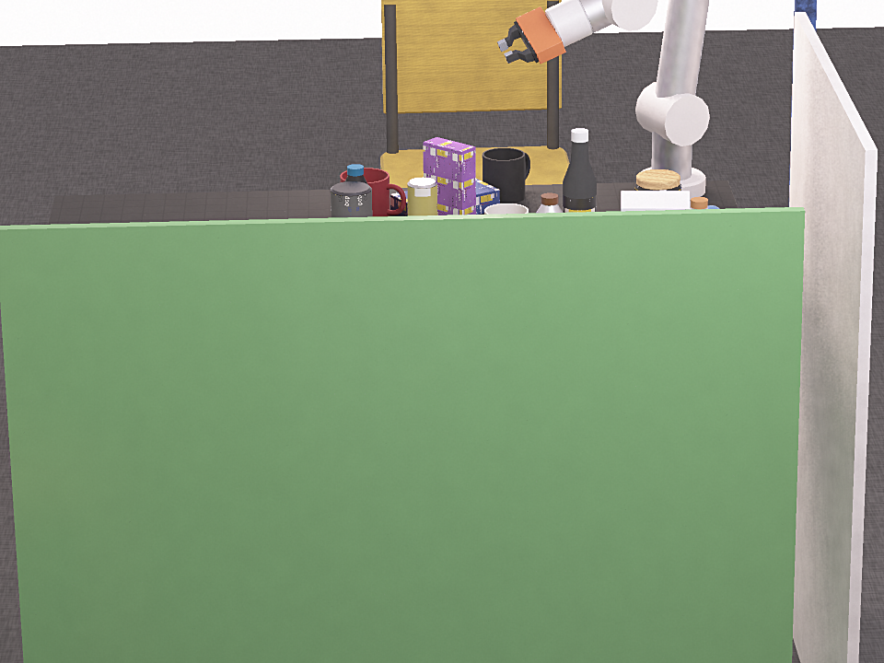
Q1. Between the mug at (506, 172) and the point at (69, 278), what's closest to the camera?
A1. The point at (69, 278), it seems.

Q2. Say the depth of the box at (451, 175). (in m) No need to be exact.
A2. Its depth is about 5.8m.

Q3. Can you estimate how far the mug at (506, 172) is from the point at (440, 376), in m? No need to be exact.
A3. I get 0.8m.

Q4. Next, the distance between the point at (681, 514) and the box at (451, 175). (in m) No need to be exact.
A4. approx 0.8m

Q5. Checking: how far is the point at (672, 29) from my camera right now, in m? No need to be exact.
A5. 6.0m or so.

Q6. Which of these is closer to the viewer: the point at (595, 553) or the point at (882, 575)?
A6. The point at (595, 553), I think.

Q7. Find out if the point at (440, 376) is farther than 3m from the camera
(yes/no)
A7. yes

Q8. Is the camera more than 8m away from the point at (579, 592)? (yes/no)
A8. no

